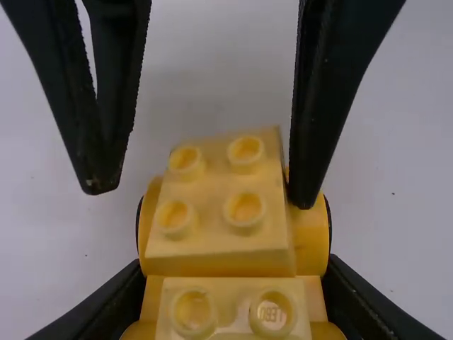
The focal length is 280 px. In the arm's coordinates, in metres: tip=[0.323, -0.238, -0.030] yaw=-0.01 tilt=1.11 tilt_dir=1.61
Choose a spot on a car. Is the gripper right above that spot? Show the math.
Car: pixel (168, 305)
Going straight down, the gripper lands at: (233, 273)
Offset right in the image ≈ -0.012 m
Offset up in the image ≈ -0.016 m
Image right, in the arm's axes = (cos(yaw), sin(yaw)) = (cos(-0.01), sin(-0.01)) = (1.000, -0.010)
Image up, in the arm's axes = (-sin(yaw), cos(yaw)) = (0.010, 1.000)
Move = offset right · image right + offset up · image up = -0.012 · (1.000, -0.010) + (-0.016) · (0.010, 1.000) = (-0.012, -0.016) m
New position = tip + move = (0.323, -0.238) + (-0.012, -0.016) = (0.311, -0.254) m
Length of the move = √((-0.012)² + (-0.016)²) = 0.02000 m
Lined up (within 0.02 m)? 0.02000 ≥ 0.02, so no
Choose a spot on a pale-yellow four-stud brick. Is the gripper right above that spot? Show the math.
Pale-yellow four-stud brick: pixel (223, 237)
Going straight down, the gripper lands at: (233, 273)
Offset right in the image ≈ 0.001 m
Offset up in the image ≈ -0.004 m
Image right, in the arm's axes = (cos(yaw), sin(yaw)) = (cos(-0.01), sin(-0.01)) = (1.000, -0.010)
Image up, in the arm's axes = (-sin(yaw), cos(yaw)) = (0.010, 1.000)
Move = offset right · image right + offset up · image up = 0.001 · (1.000, -0.010) + (-0.004) · (0.010, 1.000) = (0.001, -0.004) m
New position = tip + move = (0.323, -0.238) + (0.001, -0.004) = (0.324, -0.242) m
Length of the move = √(0.001² + (-0.004)²) = 0.004 m
Lined up (within 0.02 m)? 0.004 < 0.02, so yes
